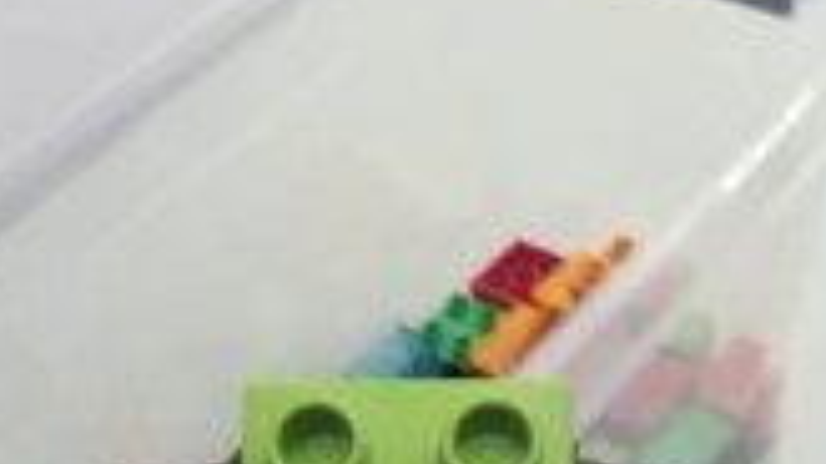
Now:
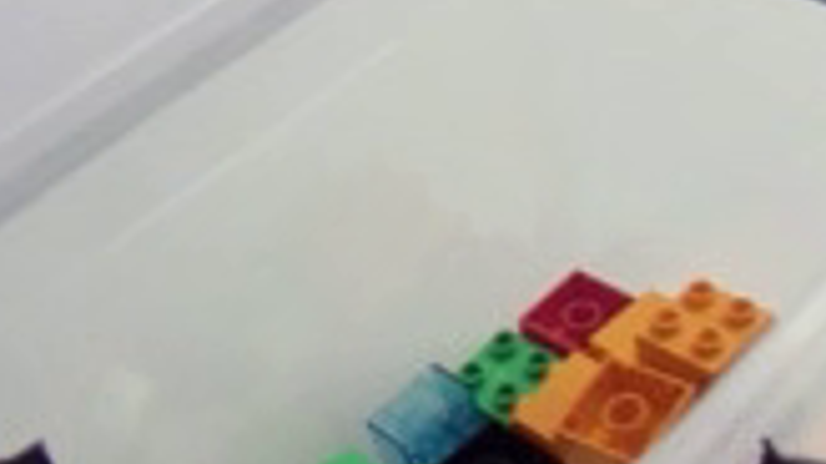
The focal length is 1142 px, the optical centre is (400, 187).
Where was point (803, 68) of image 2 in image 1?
[691, 50]
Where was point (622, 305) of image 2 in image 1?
[556, 264]
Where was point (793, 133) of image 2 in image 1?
[688, 105]
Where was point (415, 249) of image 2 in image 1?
[377, 222]
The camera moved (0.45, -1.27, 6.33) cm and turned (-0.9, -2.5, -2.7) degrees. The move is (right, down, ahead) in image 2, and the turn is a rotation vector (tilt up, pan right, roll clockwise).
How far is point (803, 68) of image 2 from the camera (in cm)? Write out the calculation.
In image 1: (691, 50)
Lens distortion: too large to triangulate
Depth ≈ 28.6 cm
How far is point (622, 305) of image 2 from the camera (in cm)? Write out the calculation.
In image 1: (556, 264)
Lens distortion: small
With the camera's turn undone = (556, 264) rotated by (0.9, 2.5, 2.7) degrees = (603, 255)
Parallax in y = 255 - 305 = -50 px
Pixels from centre = 255 - 187 = 68 px
Depth = (focal length * move down - pixels from centre * move ahead) / parallax = (1142 * (-1.27) - 68 * 6.33) / (-50) = (-1450.34 - 430.44) / (-50) = -1880.78 / (-50) = 37.6 cm
